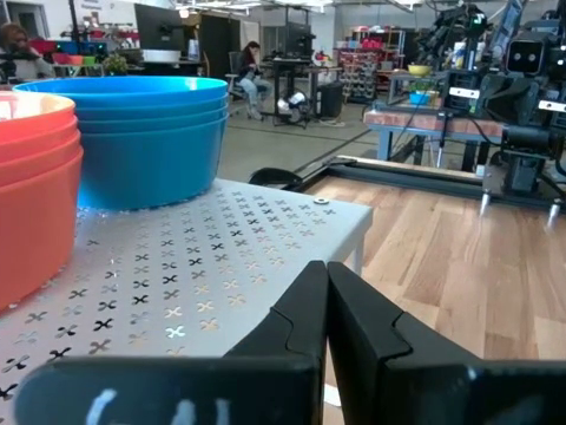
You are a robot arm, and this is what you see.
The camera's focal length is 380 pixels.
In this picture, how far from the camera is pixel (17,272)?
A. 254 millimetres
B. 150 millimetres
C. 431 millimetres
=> B.
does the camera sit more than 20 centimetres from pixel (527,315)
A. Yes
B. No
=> A.
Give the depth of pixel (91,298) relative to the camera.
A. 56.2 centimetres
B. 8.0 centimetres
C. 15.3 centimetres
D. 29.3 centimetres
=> C.
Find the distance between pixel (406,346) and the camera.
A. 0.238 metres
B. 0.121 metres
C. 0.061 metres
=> C.
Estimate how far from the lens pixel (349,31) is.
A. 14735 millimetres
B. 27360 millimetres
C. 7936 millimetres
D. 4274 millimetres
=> D.
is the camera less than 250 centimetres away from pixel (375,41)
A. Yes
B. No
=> B.
